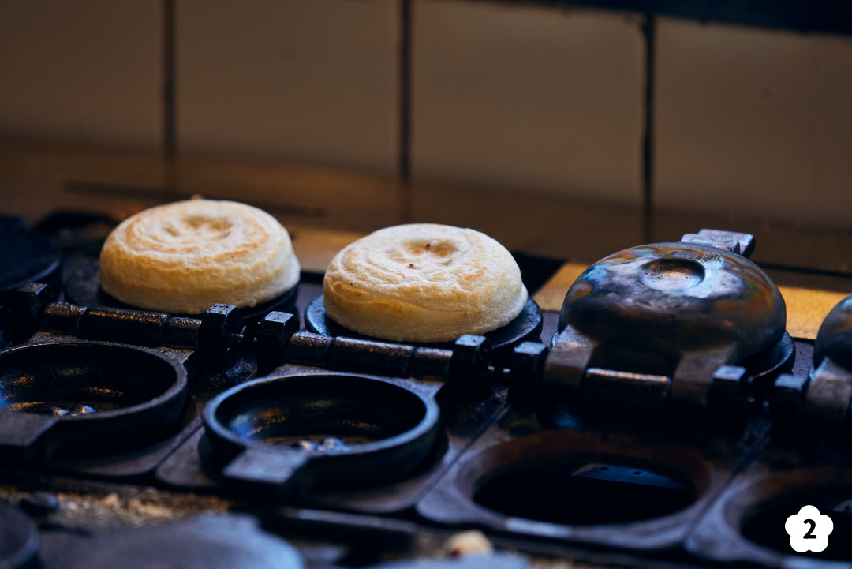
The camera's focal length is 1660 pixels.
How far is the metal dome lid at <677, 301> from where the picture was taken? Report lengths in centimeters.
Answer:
57.0 cm
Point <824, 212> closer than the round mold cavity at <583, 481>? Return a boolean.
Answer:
false
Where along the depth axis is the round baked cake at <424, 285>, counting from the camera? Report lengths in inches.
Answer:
24.4 in
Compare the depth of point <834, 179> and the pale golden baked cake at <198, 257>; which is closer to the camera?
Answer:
the pale golden baked cake at <198, 257>
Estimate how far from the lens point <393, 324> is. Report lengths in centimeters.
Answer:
61.7 cm
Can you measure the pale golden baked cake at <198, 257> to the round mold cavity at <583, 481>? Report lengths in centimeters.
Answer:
17.5 cm
